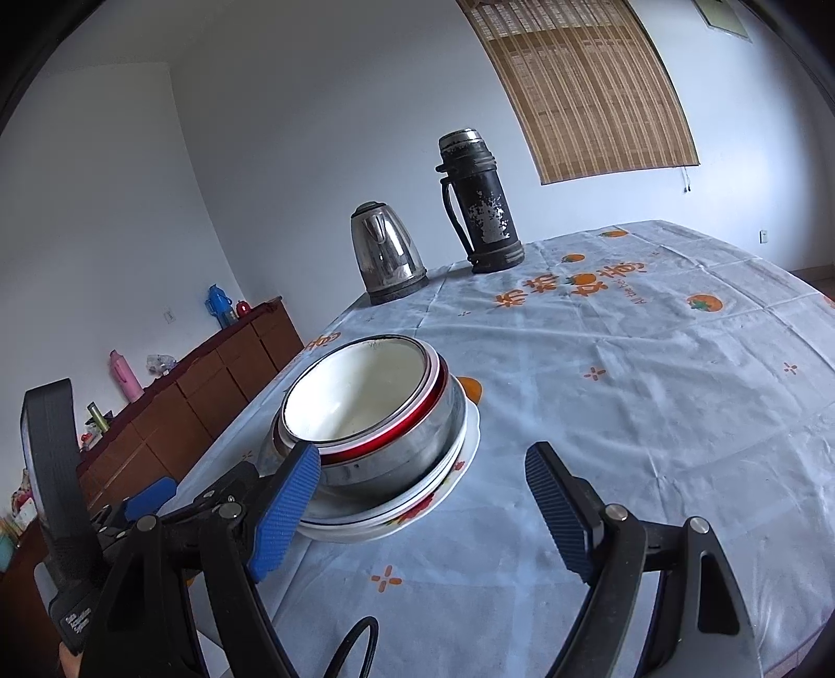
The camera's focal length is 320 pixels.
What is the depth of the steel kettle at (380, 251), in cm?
79.2
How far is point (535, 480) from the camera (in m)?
0.106
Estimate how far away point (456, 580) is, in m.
0.154
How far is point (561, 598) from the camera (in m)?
0.120
